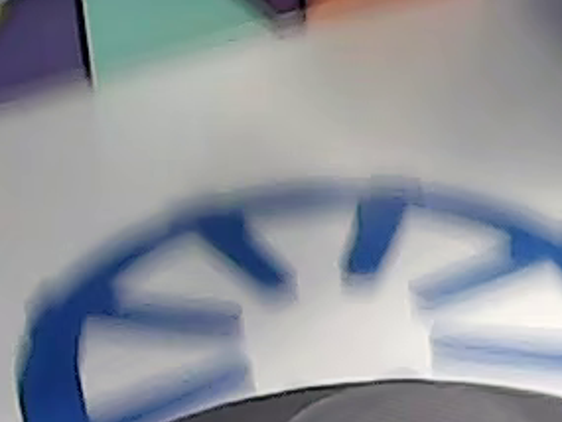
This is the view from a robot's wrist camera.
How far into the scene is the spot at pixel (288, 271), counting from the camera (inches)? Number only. 7.8
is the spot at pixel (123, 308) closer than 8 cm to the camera no
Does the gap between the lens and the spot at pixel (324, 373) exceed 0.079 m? yes
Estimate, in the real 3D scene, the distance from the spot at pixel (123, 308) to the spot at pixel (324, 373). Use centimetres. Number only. 3.5
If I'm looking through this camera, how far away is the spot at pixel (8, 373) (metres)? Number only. 0.179
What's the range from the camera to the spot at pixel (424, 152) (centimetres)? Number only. 23.3
